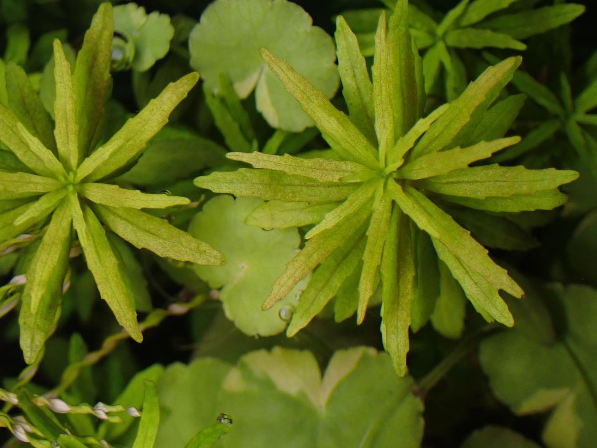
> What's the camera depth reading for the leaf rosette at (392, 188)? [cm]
10.8 centimetres.
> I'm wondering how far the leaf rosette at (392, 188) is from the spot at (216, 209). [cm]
3.1 centimetres.
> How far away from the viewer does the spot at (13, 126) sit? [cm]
11.4 centimetres.
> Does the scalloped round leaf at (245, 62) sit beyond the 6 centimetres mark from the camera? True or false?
True.
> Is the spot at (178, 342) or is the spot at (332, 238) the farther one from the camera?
The spot at (178, 342).
